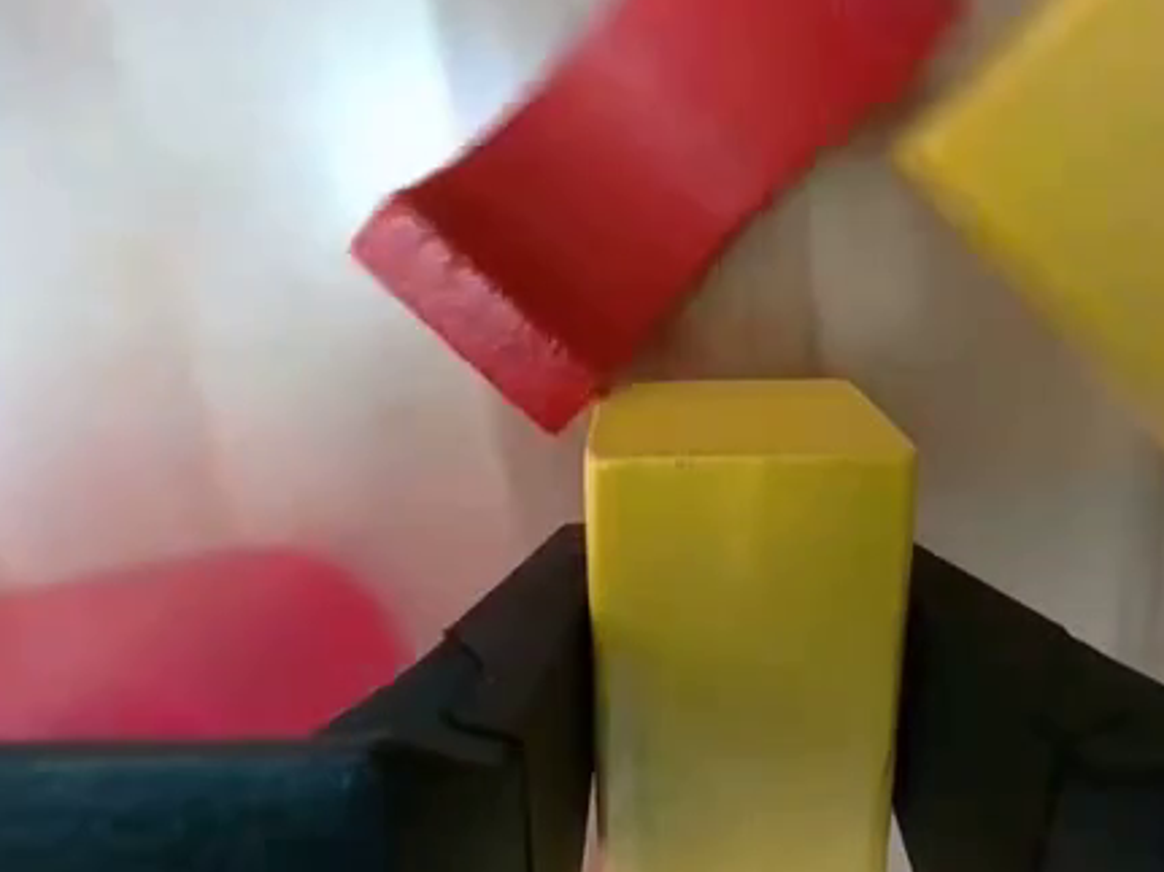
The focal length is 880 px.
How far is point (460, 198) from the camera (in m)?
0.097
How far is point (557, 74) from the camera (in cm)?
9.9
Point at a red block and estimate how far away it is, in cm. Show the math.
Position in the image: (544, 249)
Edges: (580, 44), (746, 214)
Size in pixels = sqrt((746 - 580)^2 + (214 - 44)^2) = 238 px
Physical size: about 2.7 cm
Depth = focal length * physical size / size in pixels = 880 * 2.7 / 238 = 10.0 cm
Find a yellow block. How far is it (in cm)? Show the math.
Position in the image: (749, 473)
Edges: (598, 641), (900, 641)
Size in pixels = 900 - 598 = 302 px
Physical size: about 2.8 cm
Depth = focal length * physical size / size in pixels = 880 * 2.8 / 302 = 8.2 cm
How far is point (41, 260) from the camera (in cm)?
12.3
